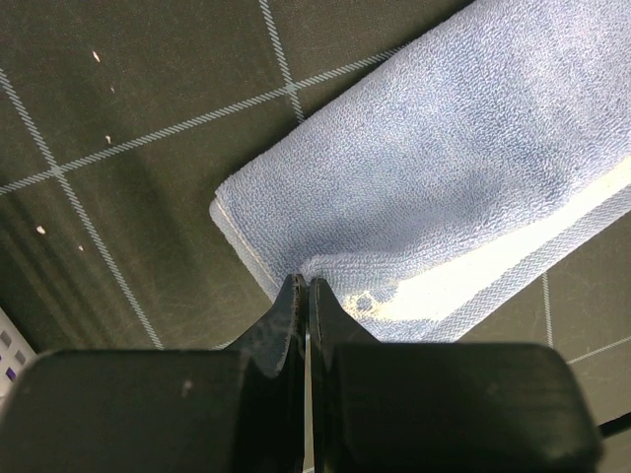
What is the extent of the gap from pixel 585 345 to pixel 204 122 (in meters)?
0.269

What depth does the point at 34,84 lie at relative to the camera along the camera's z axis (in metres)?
0.149

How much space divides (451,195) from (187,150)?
11.6 centimetres

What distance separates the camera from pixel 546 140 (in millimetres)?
165

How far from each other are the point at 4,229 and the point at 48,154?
1.55 inches

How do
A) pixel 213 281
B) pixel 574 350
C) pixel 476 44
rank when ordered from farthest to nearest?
1. pixel 574 350
2. pixel 213 281
3. pixel 476 44

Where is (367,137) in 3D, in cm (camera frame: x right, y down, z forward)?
(2.1, -4.3, 16.4)

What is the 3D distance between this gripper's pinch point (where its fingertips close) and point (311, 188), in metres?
0.042

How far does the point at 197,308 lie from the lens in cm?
19.3

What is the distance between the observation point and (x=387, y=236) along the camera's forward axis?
0.543 ft

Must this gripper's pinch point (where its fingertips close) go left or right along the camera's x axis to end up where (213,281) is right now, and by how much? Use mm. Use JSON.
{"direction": "left", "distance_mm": 47}

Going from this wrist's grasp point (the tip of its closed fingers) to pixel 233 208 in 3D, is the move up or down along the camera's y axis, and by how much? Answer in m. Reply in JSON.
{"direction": "up", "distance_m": 0.031}

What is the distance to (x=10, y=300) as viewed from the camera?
0.175m

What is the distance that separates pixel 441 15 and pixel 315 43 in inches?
2.25

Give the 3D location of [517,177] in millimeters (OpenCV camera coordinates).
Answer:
(87, -26, 166)

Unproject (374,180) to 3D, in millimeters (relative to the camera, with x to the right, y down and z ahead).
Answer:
(25, -25, 167)

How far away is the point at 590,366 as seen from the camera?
0.259m

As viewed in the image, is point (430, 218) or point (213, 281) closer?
point (430, 218)

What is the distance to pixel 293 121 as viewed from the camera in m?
0.171

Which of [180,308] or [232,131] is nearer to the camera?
[232,131]

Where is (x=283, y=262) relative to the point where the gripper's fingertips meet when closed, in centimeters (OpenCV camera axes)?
(-1.0, -0.8, 1.3)

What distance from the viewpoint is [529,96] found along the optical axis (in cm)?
16.2

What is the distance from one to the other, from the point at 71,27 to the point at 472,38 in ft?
0.517

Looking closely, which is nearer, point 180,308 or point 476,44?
point 476,44

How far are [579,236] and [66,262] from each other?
0.840 ft

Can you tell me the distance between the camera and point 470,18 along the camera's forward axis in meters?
0.159

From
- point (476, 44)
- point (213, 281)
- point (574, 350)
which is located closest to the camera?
point (476, 44)
